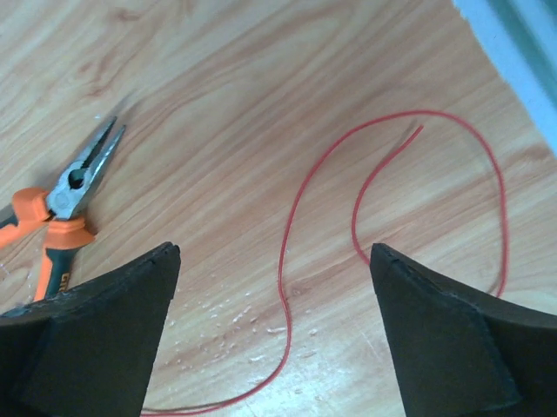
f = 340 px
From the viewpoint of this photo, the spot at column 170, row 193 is 19.8 centimetres away.
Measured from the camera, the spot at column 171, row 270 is 14.3 centimetres away.
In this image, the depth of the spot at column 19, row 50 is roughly 20.0 centimetres.
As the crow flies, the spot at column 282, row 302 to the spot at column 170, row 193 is 9.2 centimetres.
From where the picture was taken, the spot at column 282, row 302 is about 19.7 centimetres away.
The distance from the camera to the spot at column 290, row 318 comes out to 19.8 centimetres.
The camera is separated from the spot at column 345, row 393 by 20.0 centimetres.
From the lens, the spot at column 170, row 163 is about 19.5 centimetres away.
